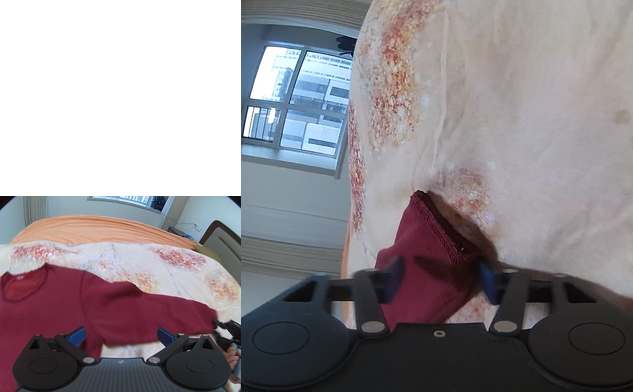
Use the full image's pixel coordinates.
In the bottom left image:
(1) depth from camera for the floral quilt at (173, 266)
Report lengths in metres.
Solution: 0.391 metres
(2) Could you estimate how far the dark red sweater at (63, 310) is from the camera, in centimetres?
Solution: 20.1 centimetres
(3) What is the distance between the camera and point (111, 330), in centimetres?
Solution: 20.8 centimetres
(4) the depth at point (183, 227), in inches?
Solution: 65.0 inches
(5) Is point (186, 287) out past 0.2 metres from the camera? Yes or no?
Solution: yes
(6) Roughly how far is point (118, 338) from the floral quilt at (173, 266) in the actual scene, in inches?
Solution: 13.5 inches
